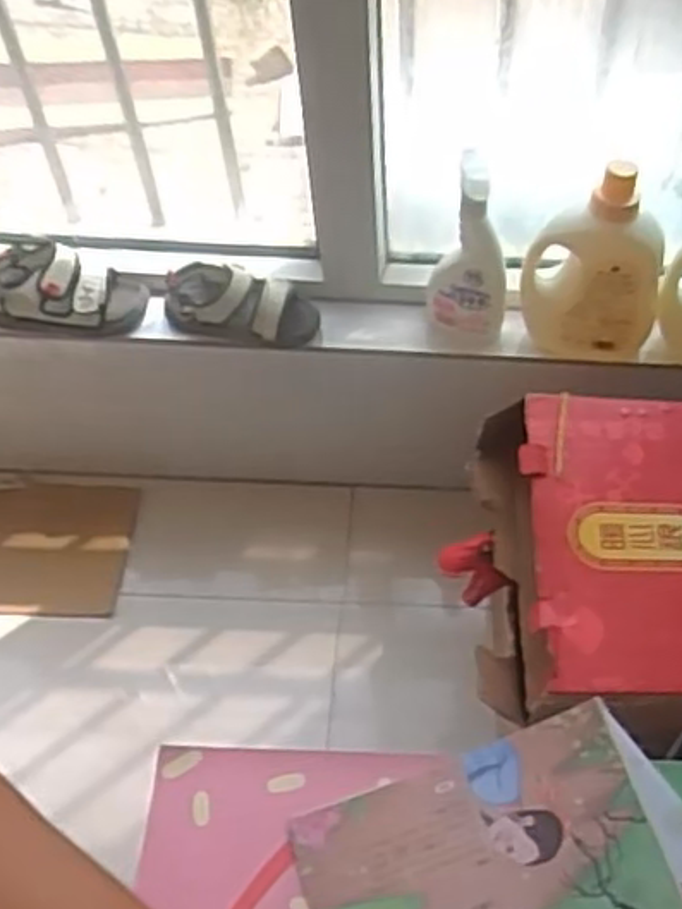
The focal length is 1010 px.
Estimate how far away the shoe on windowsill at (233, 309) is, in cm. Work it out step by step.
Edges: (165, 293), (321, 317)
Actual span ≈ 20.6 cm
Apparent span = sqrt((321 - 165)^2 + (317 - 293)^2) = 158 px
Depth = focal length * actual span / apparent span = 1010 * 20.6 / 158 = 131.7 cm
